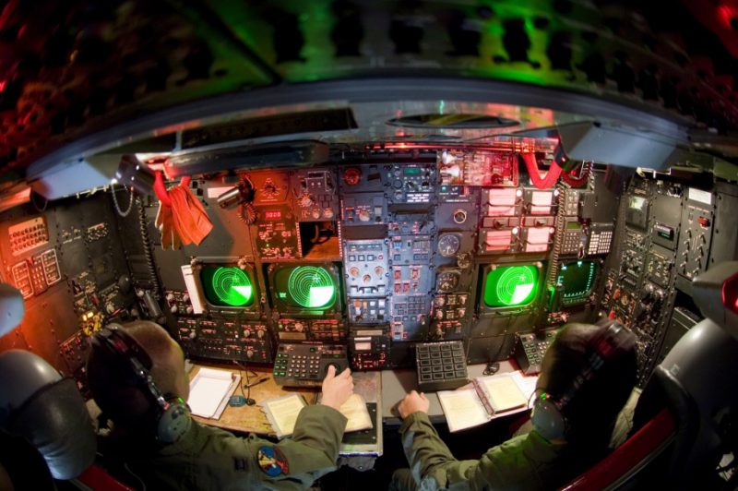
Between the aviation headset at (594, 364) and the checklist booklet at (296, 403), the distance is 0.77 m.
Behind the aviation headset at (594, 364), at a greater camera distance, sits the printed page at (462, 409), by 0.41 m.
The green glowing monitor at (304, 288) lies at roughly 1.09 m from the camera.
The camera's distance to the headset ear cup at (548, 420) comes out to 0.60 m.
